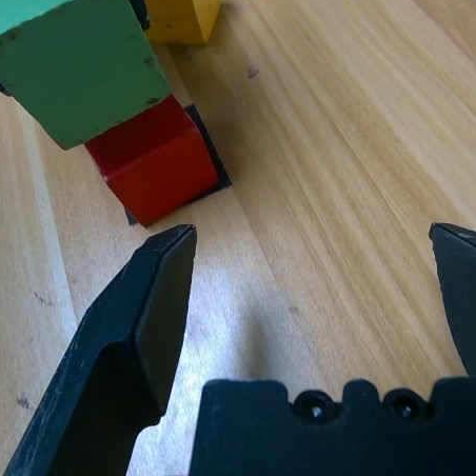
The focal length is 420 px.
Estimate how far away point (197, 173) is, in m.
0.177
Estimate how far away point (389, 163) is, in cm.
19.0
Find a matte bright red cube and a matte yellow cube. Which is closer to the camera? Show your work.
Matte bright red cube: at (157, 160), depth ≈ 16.0 cm
Matte yellow cube: at (178, 3), depth ≈ 21.6 cm
Comparison: 16.0 < 21.6
Closer to the camera: matte bright red cube
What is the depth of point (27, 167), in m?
0.203
